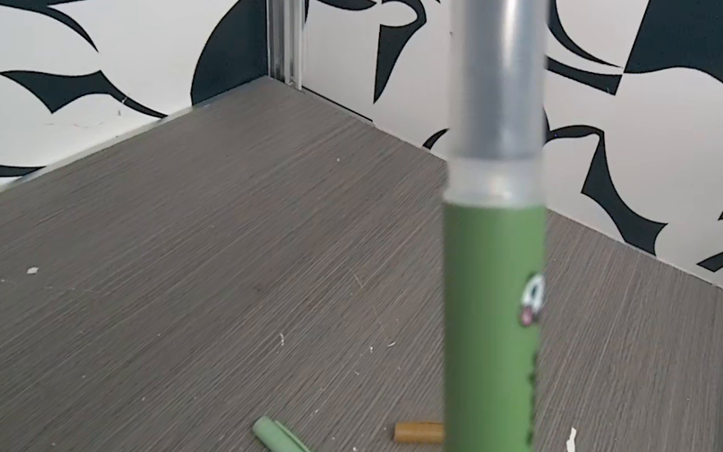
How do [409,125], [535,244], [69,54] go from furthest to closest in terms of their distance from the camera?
[409,125], [69,54], [535,244]

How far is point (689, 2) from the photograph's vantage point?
1.680 ft

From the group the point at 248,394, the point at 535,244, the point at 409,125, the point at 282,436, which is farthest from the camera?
the point at 409,125

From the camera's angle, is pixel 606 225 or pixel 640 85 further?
pixel 606 225

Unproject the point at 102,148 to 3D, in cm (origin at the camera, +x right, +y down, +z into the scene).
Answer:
(-26.4, -7.7, 66.2)

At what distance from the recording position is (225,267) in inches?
21.06

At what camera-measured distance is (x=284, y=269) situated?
1.759 ft

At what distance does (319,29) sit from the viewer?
81.8 centimetres

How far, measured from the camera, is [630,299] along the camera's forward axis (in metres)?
0.530

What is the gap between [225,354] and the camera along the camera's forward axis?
462 millimetres

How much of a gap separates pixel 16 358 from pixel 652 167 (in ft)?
2.061

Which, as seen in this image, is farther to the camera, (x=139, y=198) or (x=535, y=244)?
(x=139, y=198)

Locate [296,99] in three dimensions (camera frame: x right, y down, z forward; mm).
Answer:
(-77, -161, 786)

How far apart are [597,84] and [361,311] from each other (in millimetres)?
371

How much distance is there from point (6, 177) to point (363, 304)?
15.05 inches

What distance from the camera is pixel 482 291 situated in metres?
0.059

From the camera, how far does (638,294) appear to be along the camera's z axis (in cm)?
53.7

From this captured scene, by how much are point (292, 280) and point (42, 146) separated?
0.309m

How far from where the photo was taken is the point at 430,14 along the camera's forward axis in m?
0.699

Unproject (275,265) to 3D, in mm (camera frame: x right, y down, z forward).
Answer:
(-73, 34, 541)

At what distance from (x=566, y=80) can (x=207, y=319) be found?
458 mm

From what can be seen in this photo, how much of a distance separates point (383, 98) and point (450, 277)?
76.3cm

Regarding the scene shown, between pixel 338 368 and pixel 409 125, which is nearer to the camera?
pixel 338 368
